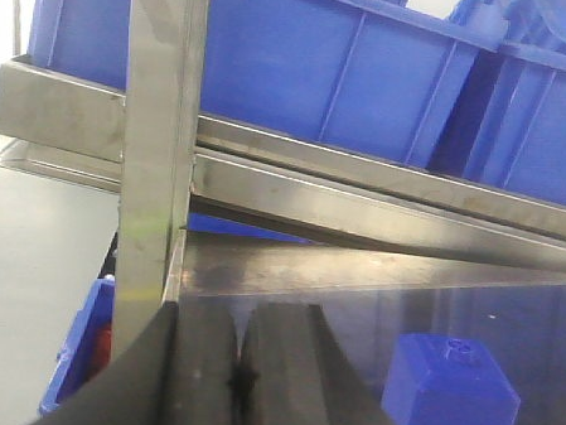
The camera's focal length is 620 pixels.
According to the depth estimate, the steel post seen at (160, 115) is 52.6 cm from the camera.
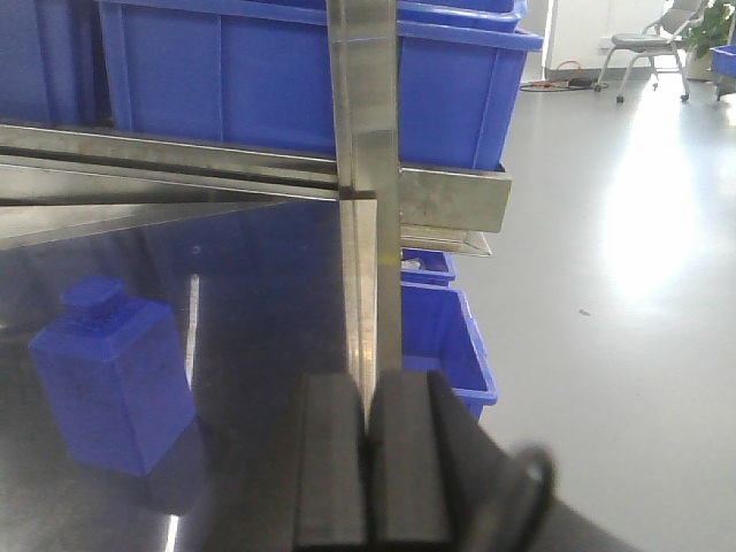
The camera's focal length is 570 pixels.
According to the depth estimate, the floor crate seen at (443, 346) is 122.6 cm from the camera.
